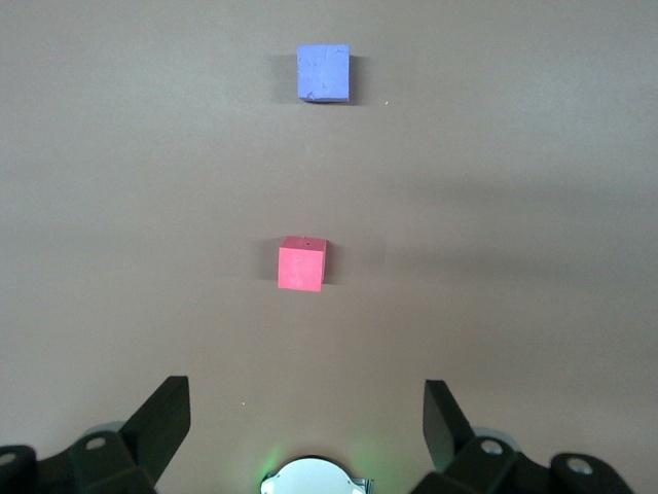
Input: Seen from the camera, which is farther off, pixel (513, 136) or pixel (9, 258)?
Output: pixel (9, 258)
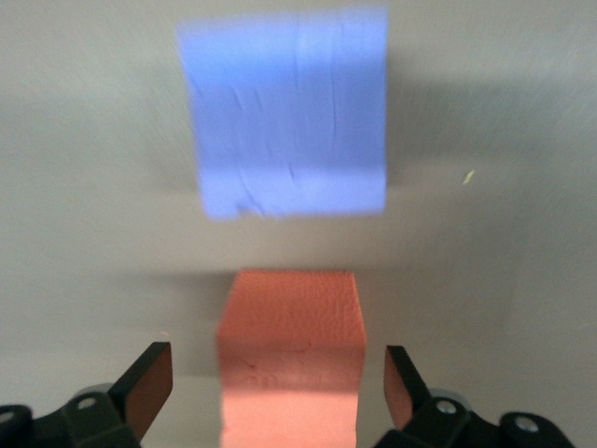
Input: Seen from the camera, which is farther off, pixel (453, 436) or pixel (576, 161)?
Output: pixel (576, 161)
